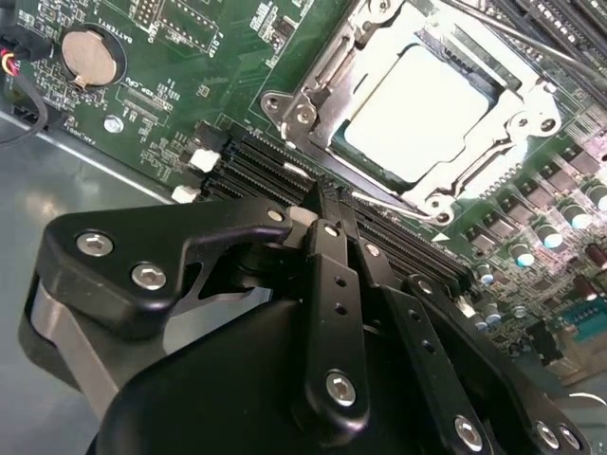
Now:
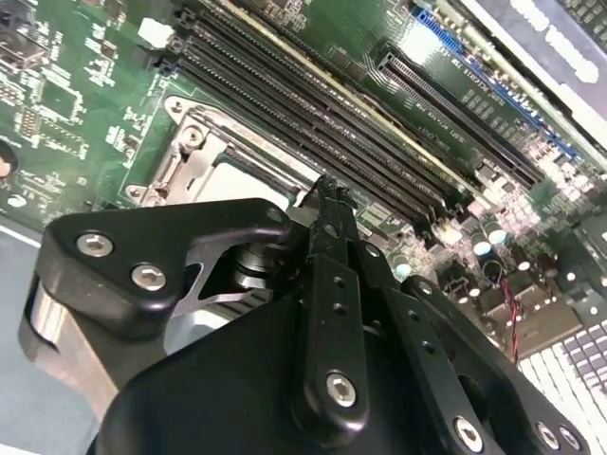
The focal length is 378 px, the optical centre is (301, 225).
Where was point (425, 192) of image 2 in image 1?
out of view
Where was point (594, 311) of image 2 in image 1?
out of view
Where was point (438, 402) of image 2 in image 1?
on the gripper
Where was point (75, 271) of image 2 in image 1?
on the gripper
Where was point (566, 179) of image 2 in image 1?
out of view
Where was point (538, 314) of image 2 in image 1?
out of view
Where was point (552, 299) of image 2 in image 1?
out of view
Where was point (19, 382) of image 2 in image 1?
hidden
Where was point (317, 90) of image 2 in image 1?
out of view
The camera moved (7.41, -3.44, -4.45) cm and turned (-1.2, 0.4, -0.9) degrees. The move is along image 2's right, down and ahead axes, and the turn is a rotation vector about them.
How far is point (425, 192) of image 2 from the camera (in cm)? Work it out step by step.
Match in image 1: out of view, so can't triangulate
Estimated depth ~ 17.9 cm
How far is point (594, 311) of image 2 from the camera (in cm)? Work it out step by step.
Match in image 1: out of view, so can't triangulate
Estimated depth ~ 17.7 cm
